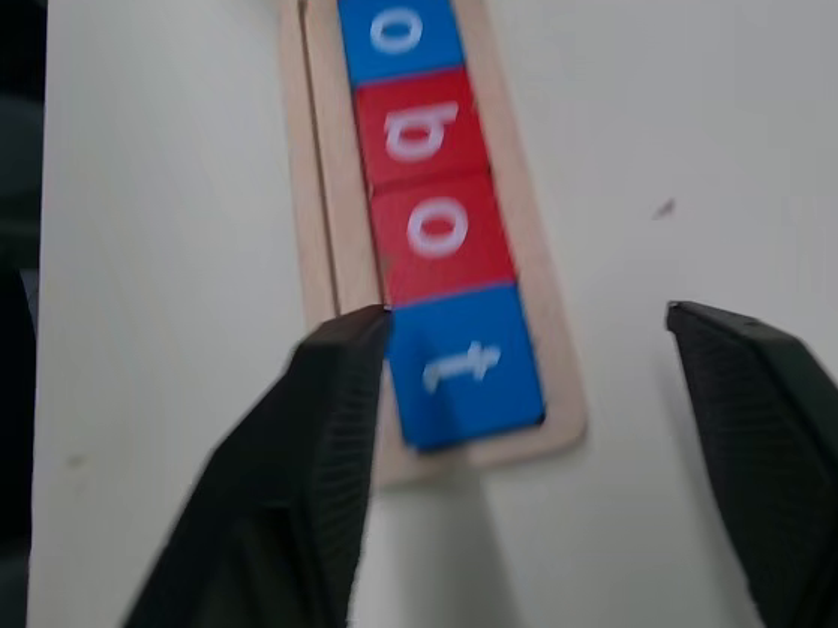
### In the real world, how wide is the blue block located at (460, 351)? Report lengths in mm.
~30 mm

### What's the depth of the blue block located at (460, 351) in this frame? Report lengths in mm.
~128 mm

